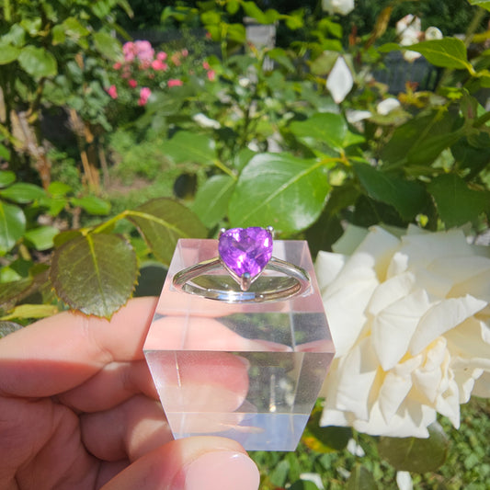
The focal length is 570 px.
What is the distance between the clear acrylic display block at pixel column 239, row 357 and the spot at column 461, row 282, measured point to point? roughly 3.4 centimetres
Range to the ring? roughly 8.5 centimetres
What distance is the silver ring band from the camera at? roughly 9.0 centimetres
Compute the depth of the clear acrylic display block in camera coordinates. roughly 7.6 centimetres
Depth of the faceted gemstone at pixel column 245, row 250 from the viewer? roughly 8.3 centimetres
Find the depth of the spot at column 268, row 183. roughly 8.9 centimetres
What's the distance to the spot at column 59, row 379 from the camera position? roughly 9.7 centimetres
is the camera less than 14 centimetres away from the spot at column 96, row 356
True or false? true
